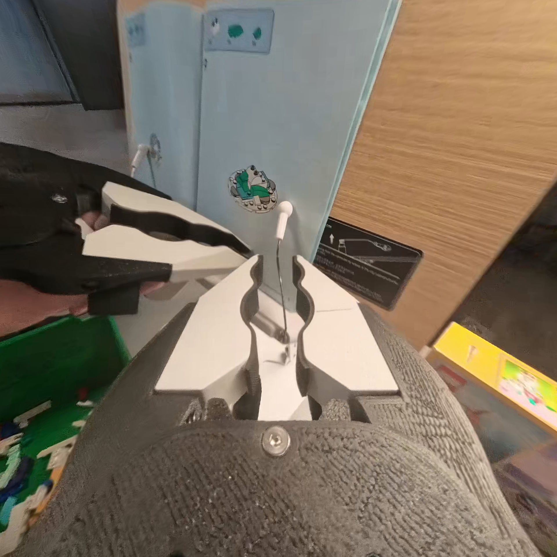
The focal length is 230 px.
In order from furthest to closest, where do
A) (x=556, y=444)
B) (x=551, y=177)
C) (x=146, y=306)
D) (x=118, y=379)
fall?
(x=146, y=306) > (x=556, y=444) > (x=551, y=177) > (x=118, y=379)

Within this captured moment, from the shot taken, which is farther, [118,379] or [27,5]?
[27,5]

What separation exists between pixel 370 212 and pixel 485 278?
2.067 m

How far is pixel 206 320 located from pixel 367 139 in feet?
0.383

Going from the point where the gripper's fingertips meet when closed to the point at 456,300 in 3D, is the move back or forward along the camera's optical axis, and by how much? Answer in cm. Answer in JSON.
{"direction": "back", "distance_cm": 3.7}

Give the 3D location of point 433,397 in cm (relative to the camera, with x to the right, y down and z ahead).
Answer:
(4.1, 3.1, 6.2)

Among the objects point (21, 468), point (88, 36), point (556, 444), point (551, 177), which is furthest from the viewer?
point (88, 36)

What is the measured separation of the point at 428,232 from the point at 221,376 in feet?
0.375

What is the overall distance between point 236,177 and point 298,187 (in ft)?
0.172

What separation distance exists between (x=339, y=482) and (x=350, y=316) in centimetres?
5.3

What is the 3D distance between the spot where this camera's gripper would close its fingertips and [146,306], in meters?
0.331

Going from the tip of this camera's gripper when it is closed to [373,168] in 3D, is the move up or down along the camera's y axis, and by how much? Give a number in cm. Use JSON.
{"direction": "up", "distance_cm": 4.4}

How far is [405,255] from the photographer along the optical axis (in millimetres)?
124

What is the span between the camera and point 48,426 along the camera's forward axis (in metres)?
0.260

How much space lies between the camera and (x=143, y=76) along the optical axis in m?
0.204

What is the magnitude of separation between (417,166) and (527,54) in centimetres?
4.4

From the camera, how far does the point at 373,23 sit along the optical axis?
10.4 centimetres

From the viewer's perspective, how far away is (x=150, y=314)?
0.382 metres

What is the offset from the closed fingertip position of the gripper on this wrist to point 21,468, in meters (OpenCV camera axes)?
(-0.251, 0.199, 0.075)

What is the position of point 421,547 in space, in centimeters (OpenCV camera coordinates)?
(2.3, 4.3, 3.7)

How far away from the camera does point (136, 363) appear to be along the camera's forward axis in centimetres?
7.1

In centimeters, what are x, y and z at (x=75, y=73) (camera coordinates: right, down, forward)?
(-65.1, -65.9, 75.0)

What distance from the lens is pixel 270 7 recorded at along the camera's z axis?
0.126m

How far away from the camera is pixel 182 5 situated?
154 mm

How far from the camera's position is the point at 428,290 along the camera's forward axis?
0.402 ft

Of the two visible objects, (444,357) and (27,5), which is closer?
(444,357)

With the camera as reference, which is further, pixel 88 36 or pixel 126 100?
pixel 88 36
